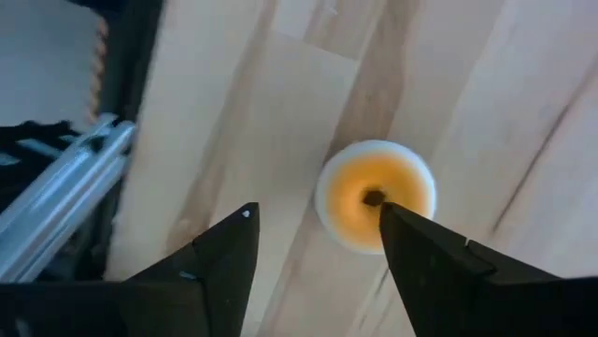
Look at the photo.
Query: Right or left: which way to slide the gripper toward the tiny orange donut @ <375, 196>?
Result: From what I can see, right.
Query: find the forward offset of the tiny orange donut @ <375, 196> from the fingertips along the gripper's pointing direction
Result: Looks like 0.027 m.
